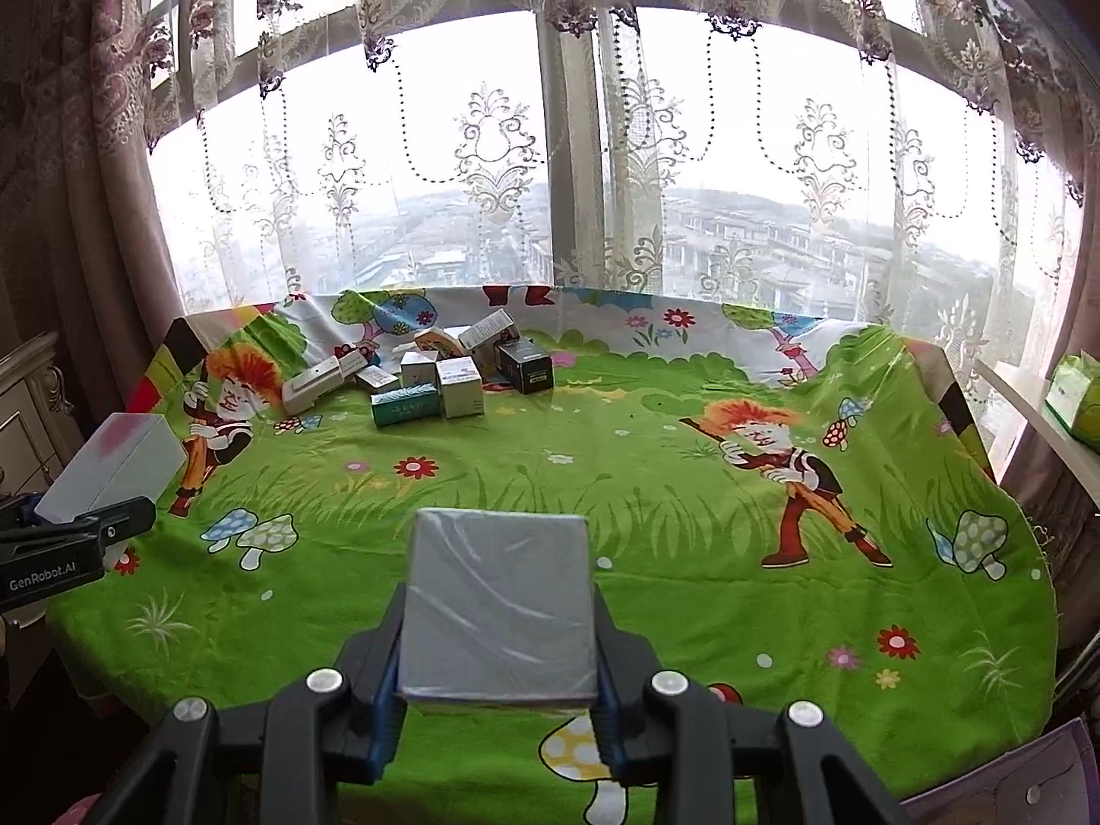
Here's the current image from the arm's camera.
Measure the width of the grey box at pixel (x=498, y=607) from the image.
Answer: 0.039m
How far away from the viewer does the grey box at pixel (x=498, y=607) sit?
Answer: 0.093m
